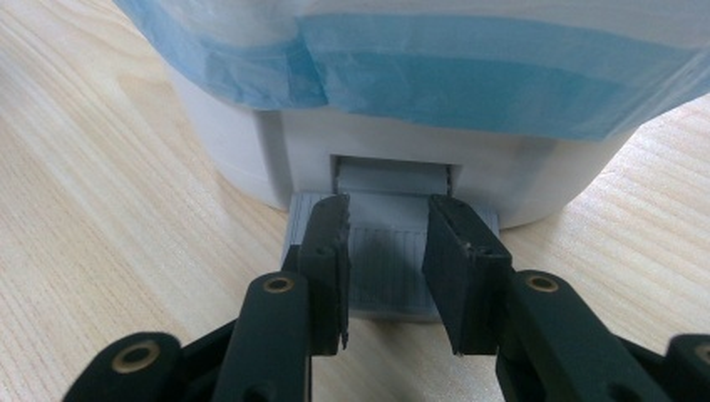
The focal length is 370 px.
Q1. Tell me how far into the scene the spot at pixel column 236, row 205 sits, measured from the camera. Answer in mm.
A1. ~141 millimeters

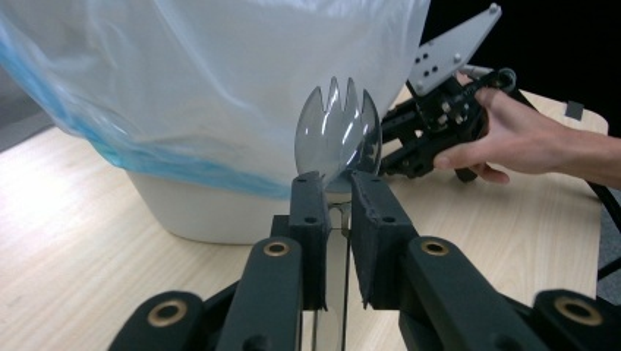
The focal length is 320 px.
Q2. Tell me how far into the scene the glossy translucent spork seen at column 337, row 132 sits, measured from the camera. Answer in mm.
A2. ~123 millimeters

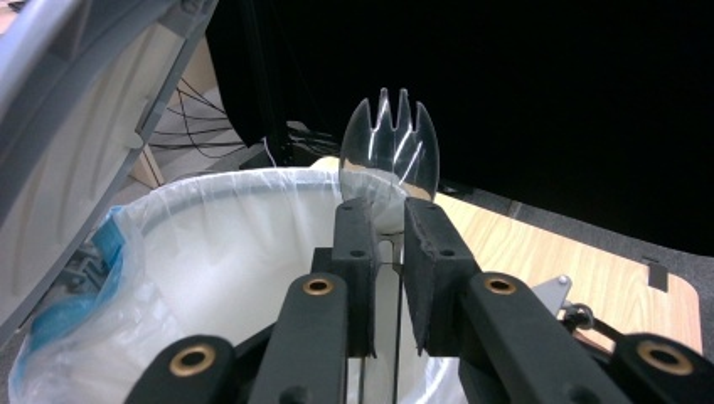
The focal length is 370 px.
Q3. Tell me how far into the scene the spot at pixel column 694, row 255 sits, measured from the camera. Answer in mm.
A3. ~1216 millimeters

